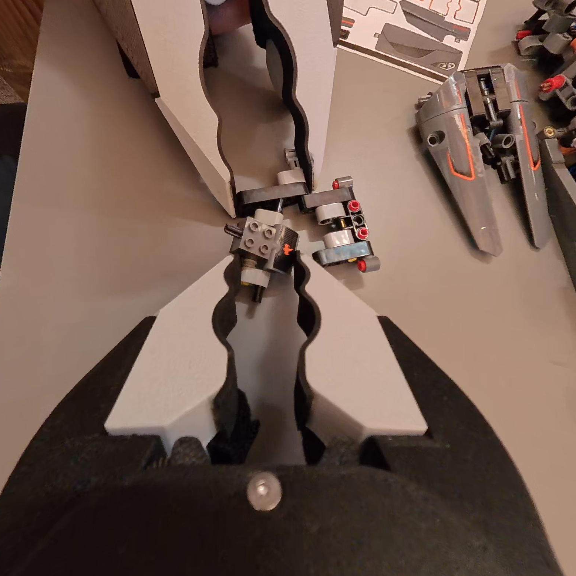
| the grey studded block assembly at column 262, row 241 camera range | 6 in |
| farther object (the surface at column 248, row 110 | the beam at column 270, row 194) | the surface at column 248, row 110 |
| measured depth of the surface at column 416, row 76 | 8 in |
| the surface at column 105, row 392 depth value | 3 in |
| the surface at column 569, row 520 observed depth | 6 in |
